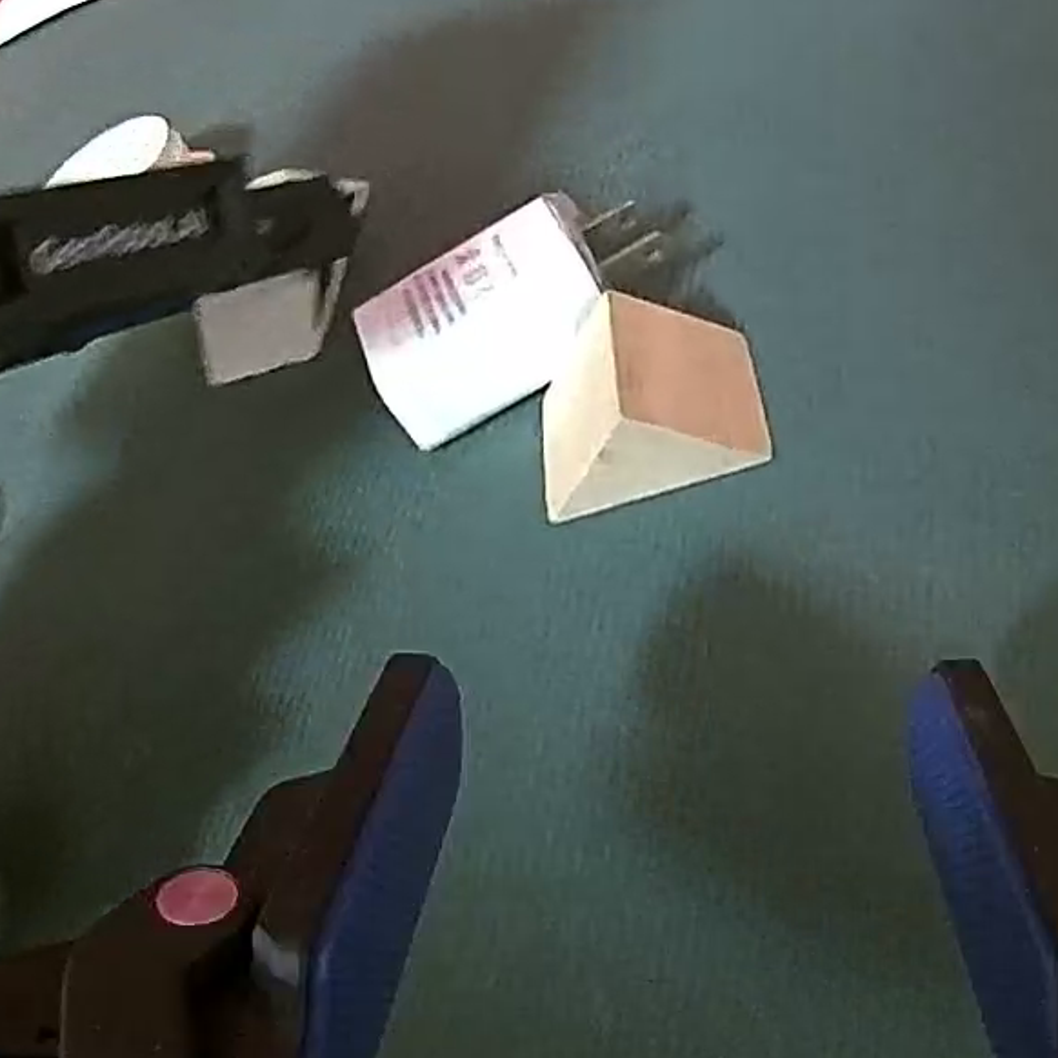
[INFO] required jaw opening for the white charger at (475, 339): 3 cm
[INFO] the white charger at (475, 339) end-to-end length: 5 cm
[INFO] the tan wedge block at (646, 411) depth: 17 cm
